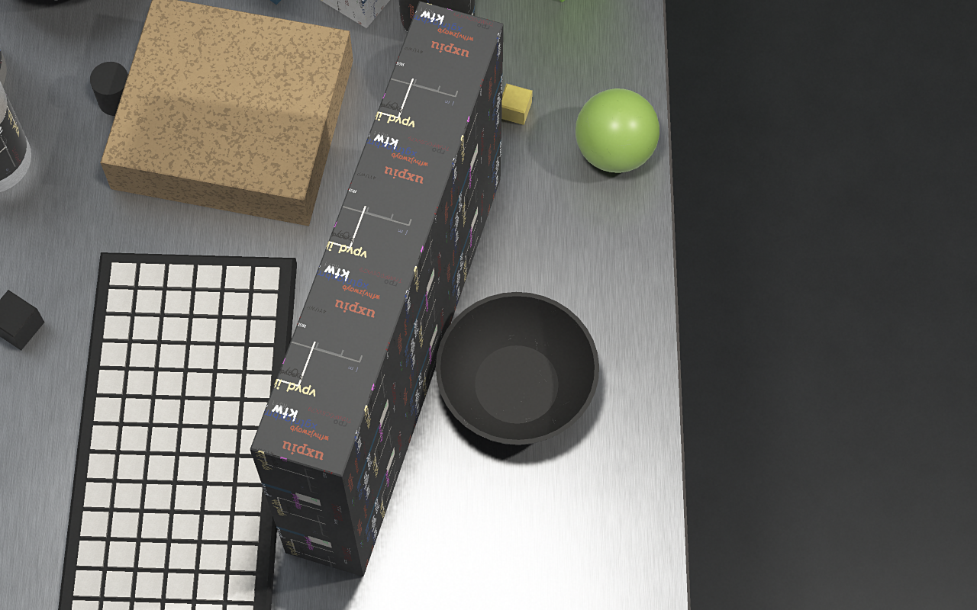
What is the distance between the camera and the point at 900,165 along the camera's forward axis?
7.065ft

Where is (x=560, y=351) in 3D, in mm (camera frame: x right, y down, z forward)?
(47, 30, 1261)

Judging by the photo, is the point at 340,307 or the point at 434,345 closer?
the point at 340,307

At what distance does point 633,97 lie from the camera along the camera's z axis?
4.223ft

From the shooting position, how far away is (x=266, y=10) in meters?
1.374

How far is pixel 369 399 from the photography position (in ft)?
3.419

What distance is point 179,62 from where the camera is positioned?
1.309m

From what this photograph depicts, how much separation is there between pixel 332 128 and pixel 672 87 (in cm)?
93.0

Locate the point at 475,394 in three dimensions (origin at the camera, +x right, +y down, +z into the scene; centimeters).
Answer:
(-0.8, 5.8, 125.6)

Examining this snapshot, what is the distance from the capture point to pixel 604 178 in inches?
52.07

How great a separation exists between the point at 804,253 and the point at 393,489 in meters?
0.982

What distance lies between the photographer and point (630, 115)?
127.8cm

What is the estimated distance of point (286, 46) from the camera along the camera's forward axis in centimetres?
131.5

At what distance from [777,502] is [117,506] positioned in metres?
0.953

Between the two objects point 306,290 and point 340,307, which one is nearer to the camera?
point 340,307

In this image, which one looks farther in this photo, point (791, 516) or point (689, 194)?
point (689, 194)

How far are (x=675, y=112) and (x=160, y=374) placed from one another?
1.056 meters

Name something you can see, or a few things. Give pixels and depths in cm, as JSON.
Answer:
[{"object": "cylinder", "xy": [108, 85], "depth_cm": 131.5}]
